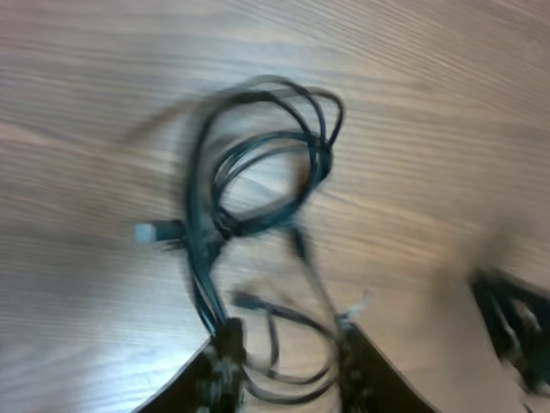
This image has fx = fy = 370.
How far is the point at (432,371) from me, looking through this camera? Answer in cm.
Depth: 41.4 cm.
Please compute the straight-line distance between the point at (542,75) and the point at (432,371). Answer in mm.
About 349 mm, straight-line.
